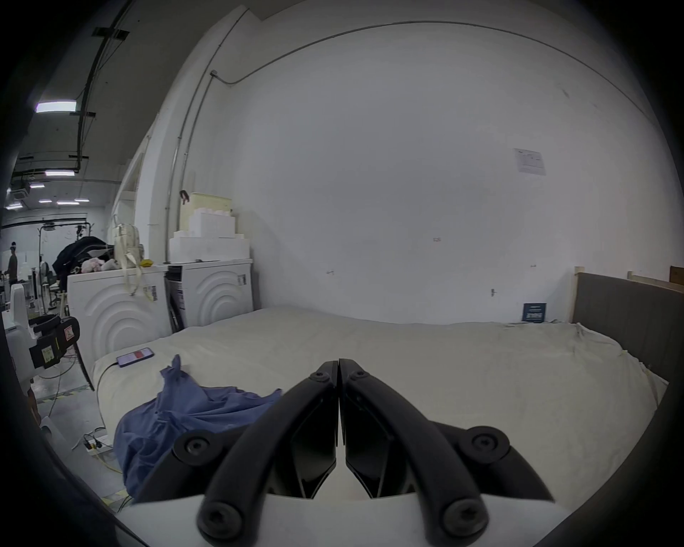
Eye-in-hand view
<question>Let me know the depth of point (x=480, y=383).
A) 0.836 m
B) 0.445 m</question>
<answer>B) 0.445 m</answer>
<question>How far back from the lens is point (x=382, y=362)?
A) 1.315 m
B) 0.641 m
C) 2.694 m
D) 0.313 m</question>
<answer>B) 0.641 m</answer>
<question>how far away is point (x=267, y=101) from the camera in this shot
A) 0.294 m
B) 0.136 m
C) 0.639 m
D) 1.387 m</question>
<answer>D) 1.387 m</answer>
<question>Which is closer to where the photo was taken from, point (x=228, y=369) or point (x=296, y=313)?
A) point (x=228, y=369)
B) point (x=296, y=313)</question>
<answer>A) point (x=228, y=369)</answer>
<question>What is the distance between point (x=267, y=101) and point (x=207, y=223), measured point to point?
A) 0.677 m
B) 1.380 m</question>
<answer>B) 1.380 m</answer>
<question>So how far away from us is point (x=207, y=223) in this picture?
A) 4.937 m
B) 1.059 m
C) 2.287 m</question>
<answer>B) 1.059 m</answer>
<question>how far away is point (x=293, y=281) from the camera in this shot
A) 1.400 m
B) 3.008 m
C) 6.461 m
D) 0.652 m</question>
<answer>A) 1.400 m</answer>
